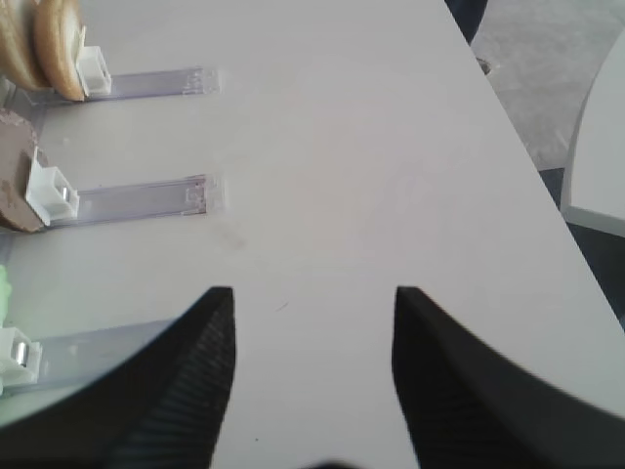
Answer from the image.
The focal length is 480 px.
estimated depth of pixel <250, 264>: 359 mm.
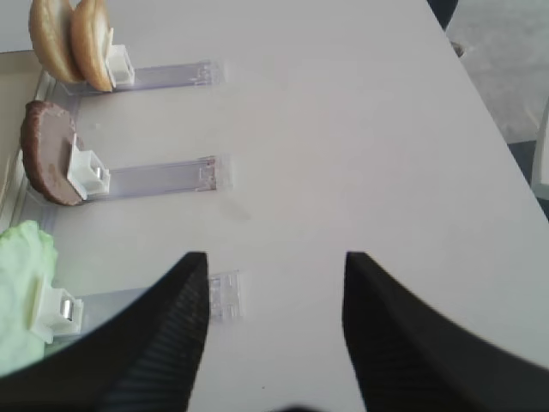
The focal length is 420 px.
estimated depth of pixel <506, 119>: 1422 mm.
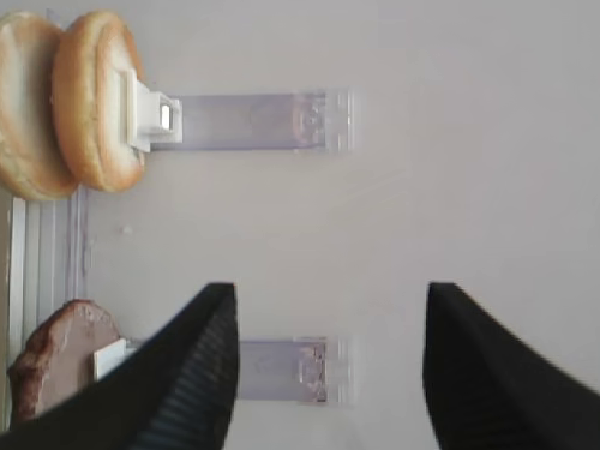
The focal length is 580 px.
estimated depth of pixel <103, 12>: 293 mm.
